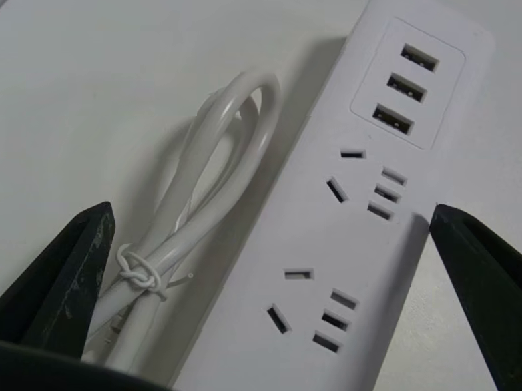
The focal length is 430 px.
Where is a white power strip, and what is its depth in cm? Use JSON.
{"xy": [347, 241], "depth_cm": 12.6}
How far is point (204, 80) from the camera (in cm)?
17.1
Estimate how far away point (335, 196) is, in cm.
13.0
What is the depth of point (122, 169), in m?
0.156
